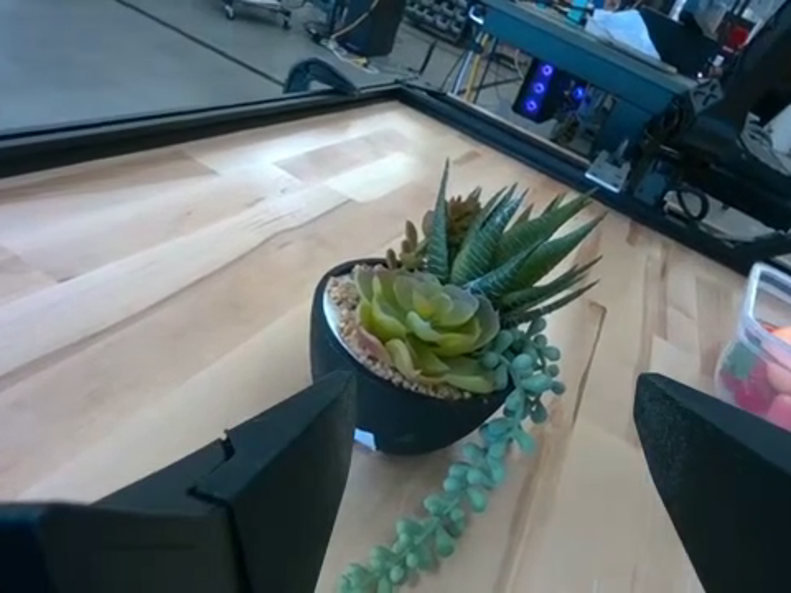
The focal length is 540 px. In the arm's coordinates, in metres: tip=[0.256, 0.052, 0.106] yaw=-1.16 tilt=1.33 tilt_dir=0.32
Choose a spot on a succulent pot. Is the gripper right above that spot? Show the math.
Succulent pot: at (412, 371)
Where the gripper would land: below the picture
Gap right in the picture ≈ -0.002 m
Gap up in the picture ≈ 0.072 m
Picture right, in the arm's axes = (cos(yaw), sin(yaw)) = (cos(-1.16), sin(-1.16)) = (0.399, -0.917)
Picture up, in the arm's axes = (-sin(yaw), cos(yaw)) = (0.917, 0.399)
Move = gap right · picture right + gap up · picture up = -0.002 · (0.399, -0.917) + 0.072 · (0.917, 0.399) = (0.065, 0.031) m
New position = tip + move = (0.256, 0.052) + (0.065, 0.031) = (0.321, 0.083) m
Distance to move = √(0.065² + 0.031²) = 0.072 m
Lined up (within 0.02 m)? 0.072 ≥ 0.02, so no
